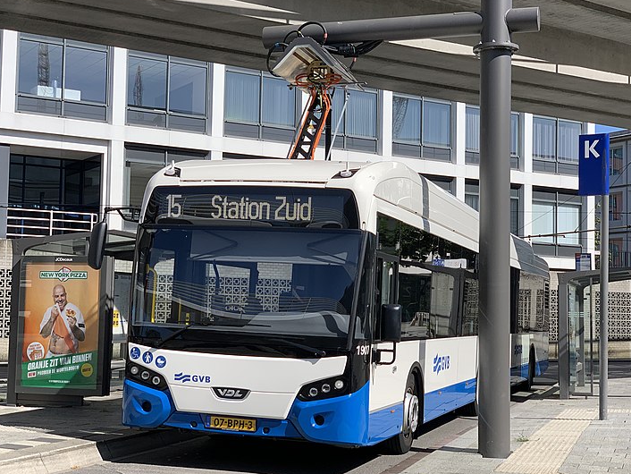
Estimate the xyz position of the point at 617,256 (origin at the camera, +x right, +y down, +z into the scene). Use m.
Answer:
(22.38, 1.43, 71.73)

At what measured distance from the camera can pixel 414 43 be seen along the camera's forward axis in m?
16.4

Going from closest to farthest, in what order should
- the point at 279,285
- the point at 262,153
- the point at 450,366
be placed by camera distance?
the point at 279,285 < the point at 450,366 < the point at 262,153

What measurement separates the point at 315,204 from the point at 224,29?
6419 mm

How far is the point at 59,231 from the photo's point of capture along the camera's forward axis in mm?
32977

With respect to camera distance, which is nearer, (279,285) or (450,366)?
(279,285)

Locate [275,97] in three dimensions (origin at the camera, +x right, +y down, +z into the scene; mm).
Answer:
(-1509, -5276, 36941)

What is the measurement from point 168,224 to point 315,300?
182cm

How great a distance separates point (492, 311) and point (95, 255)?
175 inches

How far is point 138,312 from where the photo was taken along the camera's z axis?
10022 mm

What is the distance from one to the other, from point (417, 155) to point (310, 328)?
3219 centimetres

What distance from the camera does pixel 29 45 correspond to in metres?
32.0

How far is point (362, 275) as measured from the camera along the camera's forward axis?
9539mm

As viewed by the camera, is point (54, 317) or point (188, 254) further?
point (54, 317)

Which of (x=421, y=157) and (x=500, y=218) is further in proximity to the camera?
(x=421, y=157)

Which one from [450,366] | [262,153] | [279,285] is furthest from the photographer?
[262,153]

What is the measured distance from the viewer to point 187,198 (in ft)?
33.3

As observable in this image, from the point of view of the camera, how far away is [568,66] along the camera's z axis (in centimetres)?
1824

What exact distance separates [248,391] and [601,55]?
446 inches

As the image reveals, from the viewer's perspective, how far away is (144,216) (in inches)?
405

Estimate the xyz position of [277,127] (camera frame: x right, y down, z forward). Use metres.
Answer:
(-1.44, -4.15, 36.84)

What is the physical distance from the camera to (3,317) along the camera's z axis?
2696 cm

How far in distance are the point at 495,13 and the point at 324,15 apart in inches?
167
